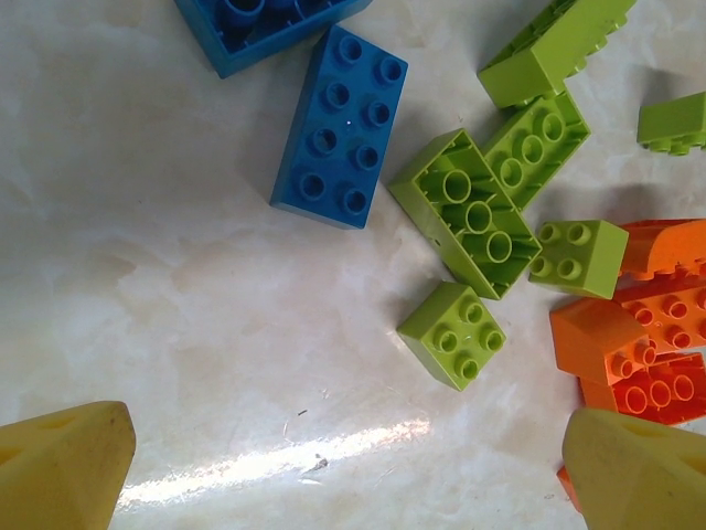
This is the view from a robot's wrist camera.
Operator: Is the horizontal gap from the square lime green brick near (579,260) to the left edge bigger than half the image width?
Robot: yes
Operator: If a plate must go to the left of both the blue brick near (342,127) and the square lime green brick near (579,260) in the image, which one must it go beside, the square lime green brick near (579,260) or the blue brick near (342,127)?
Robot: the blue brick
